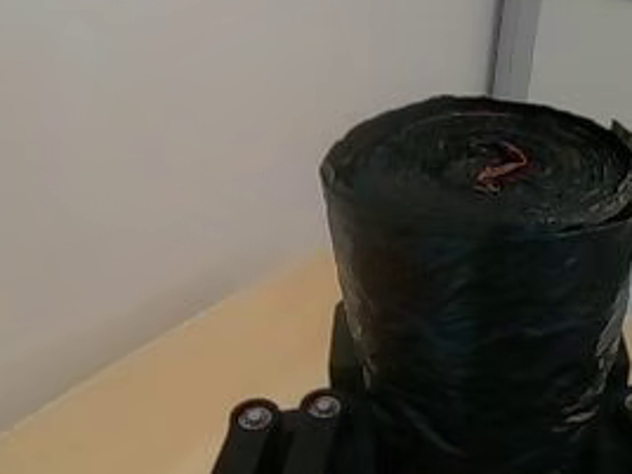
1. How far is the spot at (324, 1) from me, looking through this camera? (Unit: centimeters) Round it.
Close to 57 cm.
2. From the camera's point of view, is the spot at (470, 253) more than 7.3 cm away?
yep
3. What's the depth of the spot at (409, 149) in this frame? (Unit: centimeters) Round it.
14 cm or so.
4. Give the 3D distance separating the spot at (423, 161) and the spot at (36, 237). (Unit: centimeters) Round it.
Just about 34 cm.
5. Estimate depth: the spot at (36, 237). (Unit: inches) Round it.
Maybe 18 in.
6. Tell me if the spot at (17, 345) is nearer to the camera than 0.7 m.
yep
